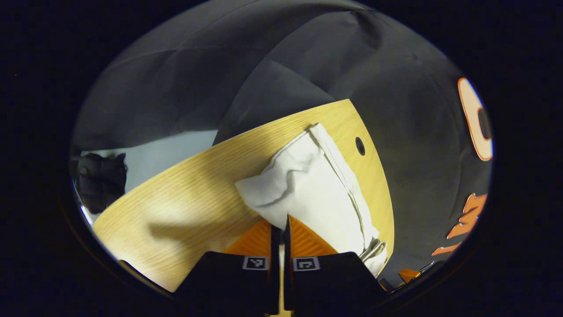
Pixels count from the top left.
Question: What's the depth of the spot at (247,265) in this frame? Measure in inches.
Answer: 2

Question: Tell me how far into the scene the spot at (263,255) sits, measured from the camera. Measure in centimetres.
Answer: 7

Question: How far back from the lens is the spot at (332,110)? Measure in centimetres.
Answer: 29

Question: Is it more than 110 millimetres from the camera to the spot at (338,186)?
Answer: Yes

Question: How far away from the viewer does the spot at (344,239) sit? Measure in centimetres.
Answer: 19

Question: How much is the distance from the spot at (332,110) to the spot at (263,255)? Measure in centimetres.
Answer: 32

